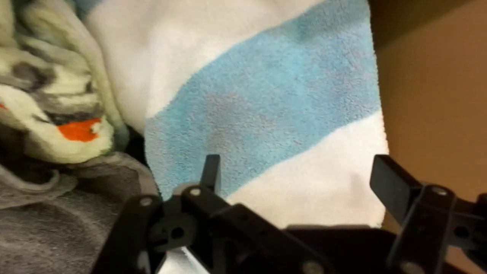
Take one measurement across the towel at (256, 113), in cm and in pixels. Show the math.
True size ≈ 21.0 cm
Edge pixels: (121, 113), (381, 113)
Size in the image = 381 − 121 = 260 px
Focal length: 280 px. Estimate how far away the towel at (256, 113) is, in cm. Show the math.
Depth = focal length × true size ÷ size in the image = 280 × 21.0 ÷ 260 = 22.6 cm
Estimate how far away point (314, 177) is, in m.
0.220
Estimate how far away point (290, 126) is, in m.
0.217
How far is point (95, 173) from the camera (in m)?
0.241
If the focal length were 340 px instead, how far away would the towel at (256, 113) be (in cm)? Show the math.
Depth = focal length × true size ÷ size in the image = 340 × 21.0 ÷ 260 = 27.5 cm
